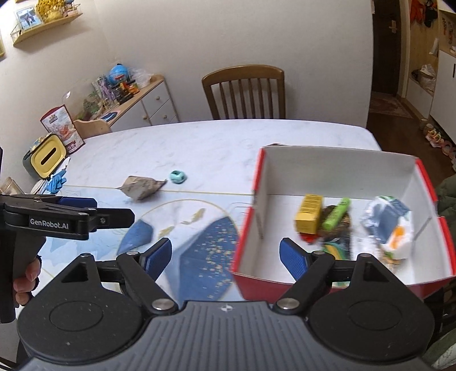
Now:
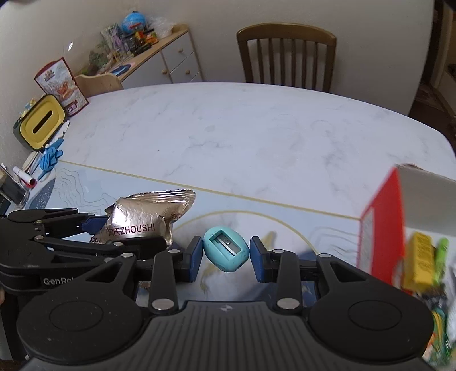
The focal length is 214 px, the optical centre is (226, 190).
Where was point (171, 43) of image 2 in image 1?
[149, 92]
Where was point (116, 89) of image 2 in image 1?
[106, 132]
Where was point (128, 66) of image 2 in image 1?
[115, 113]
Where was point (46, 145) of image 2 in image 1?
[51, 175]
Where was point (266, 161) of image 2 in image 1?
[204, 170]
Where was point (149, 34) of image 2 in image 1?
[131, 85]
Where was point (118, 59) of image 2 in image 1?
[107, 107]
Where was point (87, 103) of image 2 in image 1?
[83, 143]
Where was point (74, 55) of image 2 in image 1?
[71, 102]
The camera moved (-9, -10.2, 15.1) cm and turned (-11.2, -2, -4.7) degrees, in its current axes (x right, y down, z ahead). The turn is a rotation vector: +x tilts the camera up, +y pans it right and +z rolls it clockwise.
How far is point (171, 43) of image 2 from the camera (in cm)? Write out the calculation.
Match in image 1: (149, 92)
Lens distortion: too large to triangulate
Depth ≈ 81.8 cm
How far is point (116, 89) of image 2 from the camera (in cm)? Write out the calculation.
Match in image 1: (106, 132)
Lens distortion: too large to triangulate
Depth ≈ 63.8 cm
